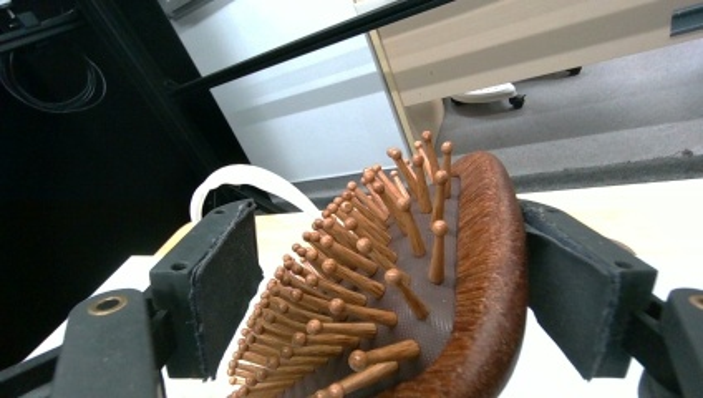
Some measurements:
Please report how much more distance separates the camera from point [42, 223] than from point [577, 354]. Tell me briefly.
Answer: Relative to point [577, 354], point [42, 223] is further back by 1038 mm.
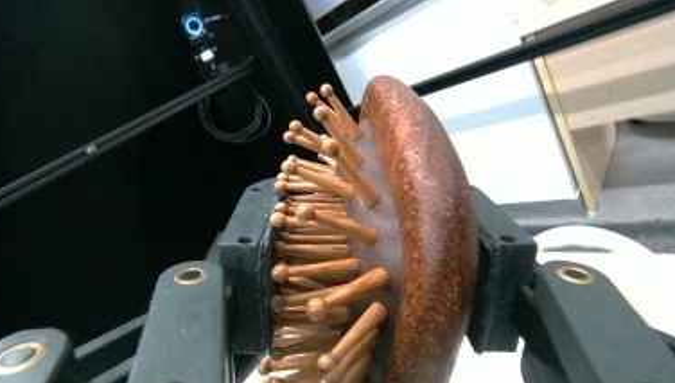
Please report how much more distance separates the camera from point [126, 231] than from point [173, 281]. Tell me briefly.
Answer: Relative to point [173, 281], point [126, 231] is further back by 1108 mm.
